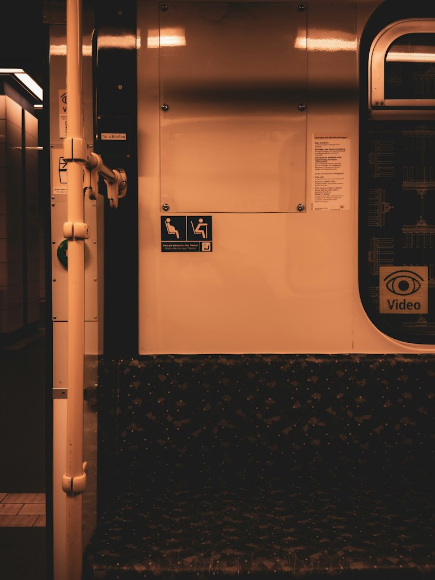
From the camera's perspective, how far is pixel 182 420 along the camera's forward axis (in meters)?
2.09

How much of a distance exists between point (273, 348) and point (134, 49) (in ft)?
4.19

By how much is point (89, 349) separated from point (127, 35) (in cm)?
120

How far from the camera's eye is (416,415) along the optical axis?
83.1 inches

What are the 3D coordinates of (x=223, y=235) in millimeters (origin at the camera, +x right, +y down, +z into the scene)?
(24, -214, 2245)

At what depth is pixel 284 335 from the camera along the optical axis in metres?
2.26

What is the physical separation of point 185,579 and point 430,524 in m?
0.80

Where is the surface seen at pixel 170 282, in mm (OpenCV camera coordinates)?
(-187, -27, 2243)

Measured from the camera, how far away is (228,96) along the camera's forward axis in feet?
7.38

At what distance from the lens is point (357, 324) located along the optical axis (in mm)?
2262

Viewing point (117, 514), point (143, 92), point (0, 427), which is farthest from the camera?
point (0, 427)

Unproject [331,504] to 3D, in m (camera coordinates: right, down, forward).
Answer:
(0.39, 0.74, 1.92)

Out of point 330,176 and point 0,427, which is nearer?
point 330,176

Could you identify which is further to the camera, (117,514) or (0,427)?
(0,427)

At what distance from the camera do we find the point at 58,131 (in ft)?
7.04

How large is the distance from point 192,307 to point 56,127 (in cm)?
85

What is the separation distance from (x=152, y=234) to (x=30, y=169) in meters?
9.00

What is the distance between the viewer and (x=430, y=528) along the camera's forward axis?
1.75 metres

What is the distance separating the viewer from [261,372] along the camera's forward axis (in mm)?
2133

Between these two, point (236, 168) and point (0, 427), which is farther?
point (0, 427)

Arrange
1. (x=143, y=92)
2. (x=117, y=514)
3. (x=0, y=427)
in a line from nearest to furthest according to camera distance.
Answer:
(x=117, y=514) < (x=143, y=92) < (x=0, y=427)

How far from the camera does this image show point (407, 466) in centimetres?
209

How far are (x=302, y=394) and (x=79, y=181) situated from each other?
3.79ft
